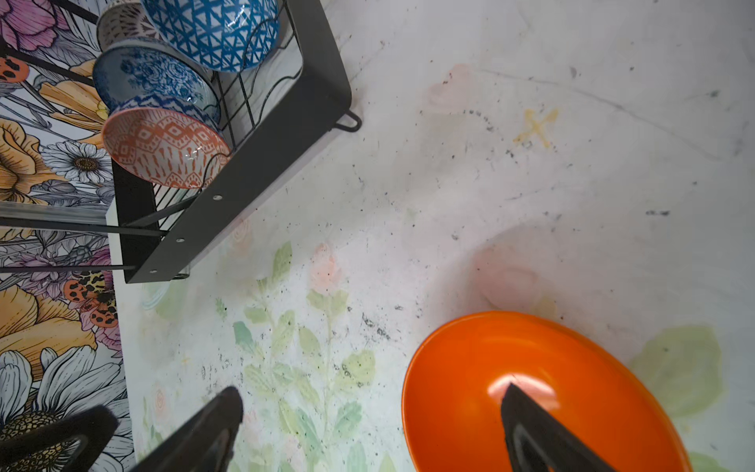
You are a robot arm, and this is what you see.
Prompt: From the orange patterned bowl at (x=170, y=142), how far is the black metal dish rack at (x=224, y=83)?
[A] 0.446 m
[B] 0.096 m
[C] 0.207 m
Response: B

